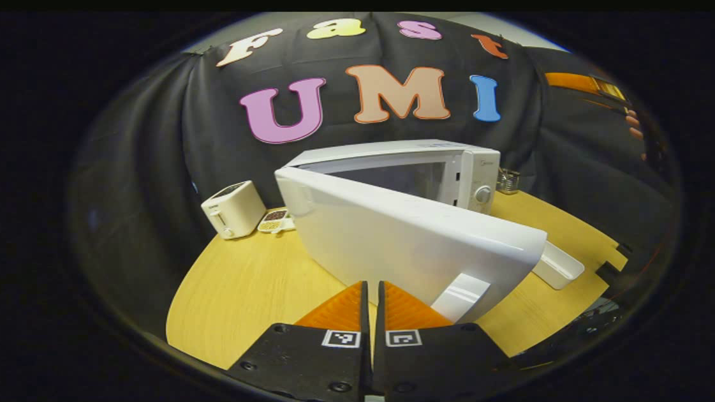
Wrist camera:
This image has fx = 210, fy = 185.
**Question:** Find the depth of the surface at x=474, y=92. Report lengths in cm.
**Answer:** About 58.8 cm.

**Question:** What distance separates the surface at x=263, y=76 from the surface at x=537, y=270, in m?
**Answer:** About 0.960 m.

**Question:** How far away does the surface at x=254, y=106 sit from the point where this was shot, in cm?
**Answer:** About 57.5 cm.

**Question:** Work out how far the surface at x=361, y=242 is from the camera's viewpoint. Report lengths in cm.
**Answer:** About 20.3 cm.

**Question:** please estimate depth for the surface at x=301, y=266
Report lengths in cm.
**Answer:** About 40.7 cm.

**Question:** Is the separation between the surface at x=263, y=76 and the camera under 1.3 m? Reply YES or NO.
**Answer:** YES.

